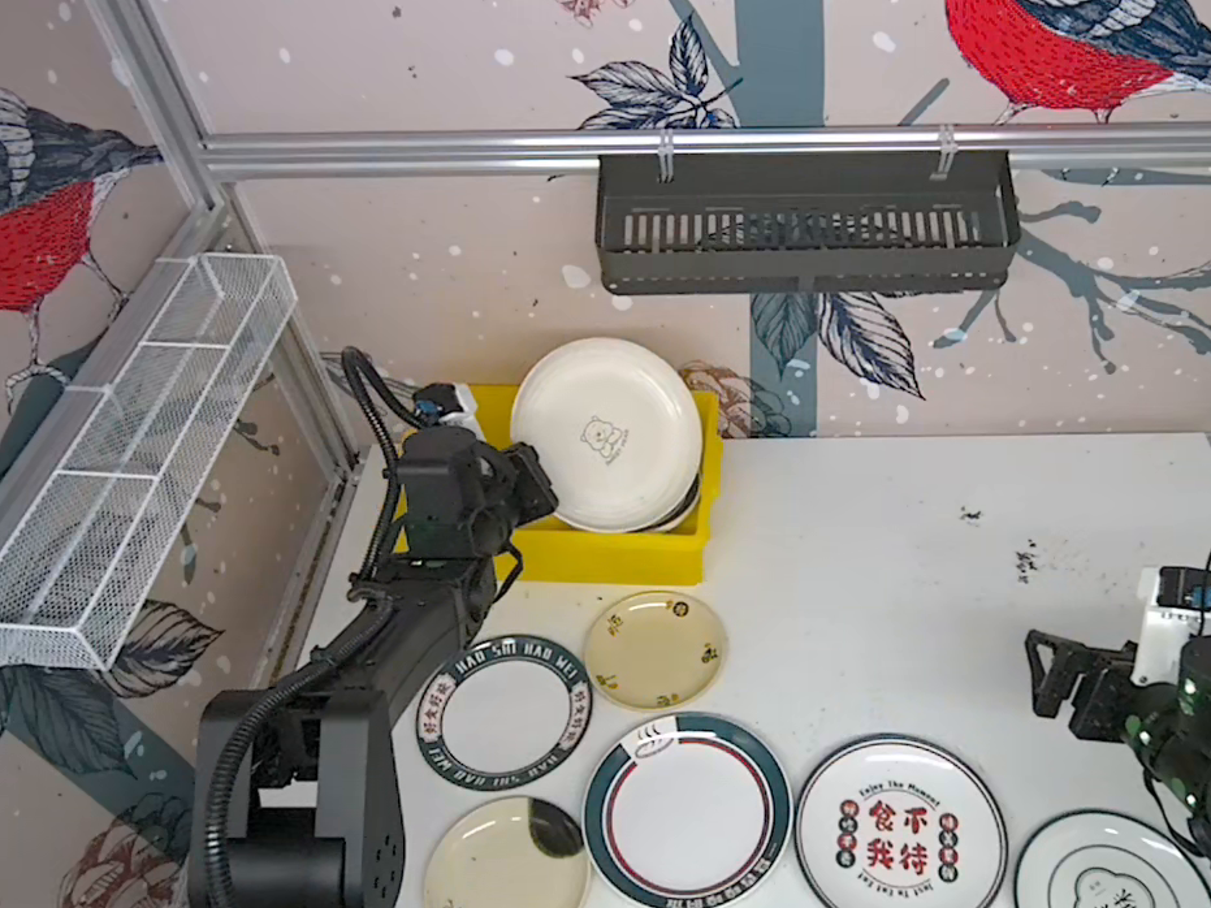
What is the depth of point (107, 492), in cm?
77.8
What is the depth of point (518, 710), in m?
0.995
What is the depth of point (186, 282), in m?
0.910
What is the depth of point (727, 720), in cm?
98.0
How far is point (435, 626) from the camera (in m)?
0.655
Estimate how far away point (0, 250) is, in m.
0.741
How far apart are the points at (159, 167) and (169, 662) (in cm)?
49.0
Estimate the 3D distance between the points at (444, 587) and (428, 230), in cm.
54.2
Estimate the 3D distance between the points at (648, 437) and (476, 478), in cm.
27.4
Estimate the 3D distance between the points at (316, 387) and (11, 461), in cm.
48.9
